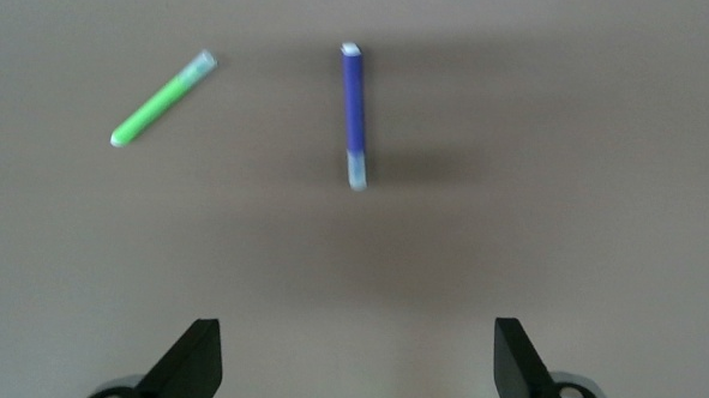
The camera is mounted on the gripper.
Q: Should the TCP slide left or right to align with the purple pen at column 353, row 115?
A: left
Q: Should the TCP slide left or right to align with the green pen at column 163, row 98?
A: left
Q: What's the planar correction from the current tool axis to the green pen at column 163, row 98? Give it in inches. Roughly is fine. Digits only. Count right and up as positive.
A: (-8, 4)
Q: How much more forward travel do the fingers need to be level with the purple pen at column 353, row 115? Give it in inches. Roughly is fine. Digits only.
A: 10
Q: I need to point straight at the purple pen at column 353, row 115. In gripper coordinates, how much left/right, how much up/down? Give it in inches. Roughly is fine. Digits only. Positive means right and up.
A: (-1, 3)
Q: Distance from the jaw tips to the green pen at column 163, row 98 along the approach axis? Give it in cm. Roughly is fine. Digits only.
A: 26
